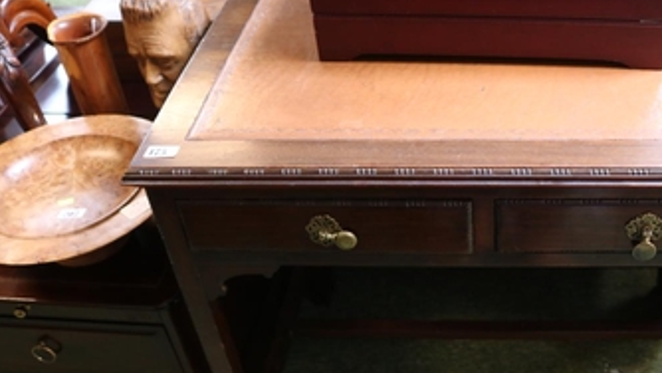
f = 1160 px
- Depth estimate for the carved wooden bust at (161, 30), please. Measure in centimetres. Just the number.
= 157
- For this image, determine the depth of the wooden desk at (490, 167). Measure in centimetres. Just the number.
= 136
- what's the real distance the wooden vase at (88, 62) to the carved wooden bust at (161, 30)
Measure in centimetres. Just the number.
= 15
- When you look at this picture and think about how far things are from the camera, which would you say is nearer, the point at (300, 370) or the maroon lacquered box at (494, 8)?
= maroon lacquered box at (494, 8)
- How far away from the viewer does the wooden vase at (88, 62) sit (centimetres)? Just the number.
= 165
- Camera distance of the point at (655, 185) (centimetres)? Just the number.
= 135
- depth of the point at (583, 112)
Measure in centimetres. Just the number.
= 143
- Is the point at (70, 40) out past 100 centimeters from the camera? (yes/no)
= Yes
